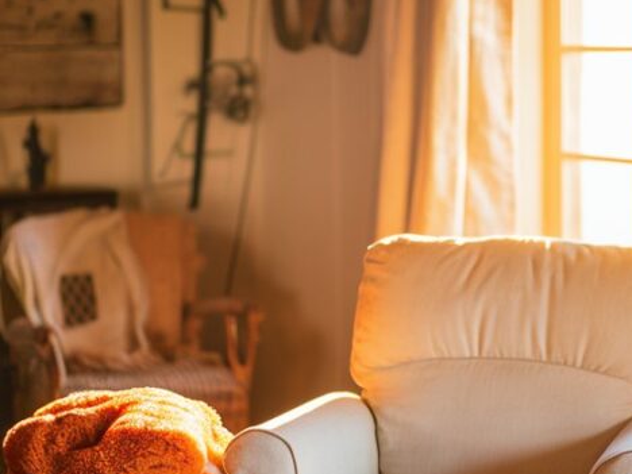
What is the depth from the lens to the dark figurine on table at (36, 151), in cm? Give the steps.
Edges: (33, 119), (40, 192)
Real size across the line of sight: about 23.8 cm
Apparent size = sqrt((40 - 33)^2 + (192 - 119)^2) = 73 px
Focal length: about 1730 px
Distance = focal length * real size / apparent size = 1730 * 23.8 / 73 = 564.0 cm
